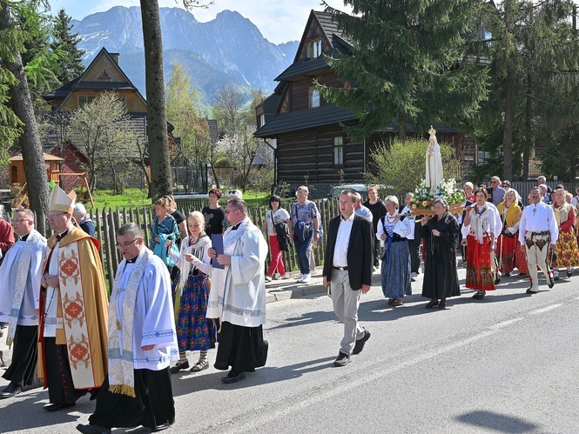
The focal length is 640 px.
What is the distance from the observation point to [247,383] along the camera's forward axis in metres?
6.79

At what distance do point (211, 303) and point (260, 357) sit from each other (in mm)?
810

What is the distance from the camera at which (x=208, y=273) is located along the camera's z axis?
7.04 m

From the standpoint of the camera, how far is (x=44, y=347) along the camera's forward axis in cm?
619

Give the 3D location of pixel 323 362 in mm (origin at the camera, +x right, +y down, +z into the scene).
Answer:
(401, 1718, 7562)

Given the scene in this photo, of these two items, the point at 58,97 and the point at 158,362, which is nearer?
the point at 158,362

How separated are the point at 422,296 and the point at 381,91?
13.8 m

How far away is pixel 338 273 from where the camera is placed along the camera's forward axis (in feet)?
25.3

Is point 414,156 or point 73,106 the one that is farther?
point 73,106

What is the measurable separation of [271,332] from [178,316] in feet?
7.58

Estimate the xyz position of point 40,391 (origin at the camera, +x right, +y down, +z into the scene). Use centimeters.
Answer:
(-262, 184, 678)

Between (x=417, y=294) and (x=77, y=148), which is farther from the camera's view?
(x=77, y=148)

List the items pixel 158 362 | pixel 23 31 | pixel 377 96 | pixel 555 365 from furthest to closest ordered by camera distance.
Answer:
pixel 377 96
pixel 23 31
pixel 555 365
pixel 158 362

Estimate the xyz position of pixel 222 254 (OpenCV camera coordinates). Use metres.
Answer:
(-0.71, 0.40, 6.80)

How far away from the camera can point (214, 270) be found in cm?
703

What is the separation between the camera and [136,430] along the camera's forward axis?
5.50 meters

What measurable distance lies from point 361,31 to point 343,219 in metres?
18.7

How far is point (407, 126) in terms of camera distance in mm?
30040

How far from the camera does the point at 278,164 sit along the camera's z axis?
40.8 m

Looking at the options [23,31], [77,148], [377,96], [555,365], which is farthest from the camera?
[77,148]

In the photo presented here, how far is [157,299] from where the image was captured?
532cm

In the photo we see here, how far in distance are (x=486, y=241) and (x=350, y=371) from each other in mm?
5617

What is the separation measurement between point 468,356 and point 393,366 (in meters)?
1.01
